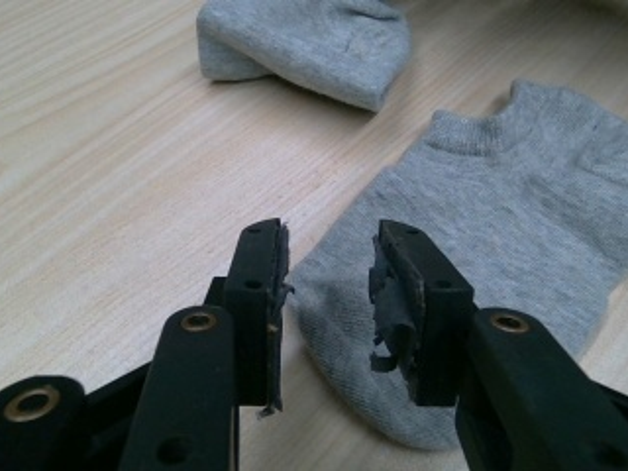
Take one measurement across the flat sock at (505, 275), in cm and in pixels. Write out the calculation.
Actual span ≈ 8.2 cm
Opposite edges: (387, 169), (586, 347)
Span in the image = √((586 - 387)² + (347 - 169)²) = 267 px
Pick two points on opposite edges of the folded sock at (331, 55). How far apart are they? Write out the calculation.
Actual span ≈ 8.4 cm
Opposite edges: (199, 55), (407, 55)
Span in the image = 407 - 199 = 208 px
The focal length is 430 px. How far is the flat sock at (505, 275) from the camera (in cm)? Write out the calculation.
Distance from the camera = focal length × actual span / span in the image = 430 × 8.2 / 267 = 13.2 cm
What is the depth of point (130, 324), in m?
0.13
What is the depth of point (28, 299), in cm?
13.5
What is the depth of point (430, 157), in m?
0.16
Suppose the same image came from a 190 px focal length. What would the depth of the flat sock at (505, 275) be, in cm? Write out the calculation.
Distance from the camera = focal length × actual span / span in the image = 190 × 8.2 / 267 = 5.8 cm
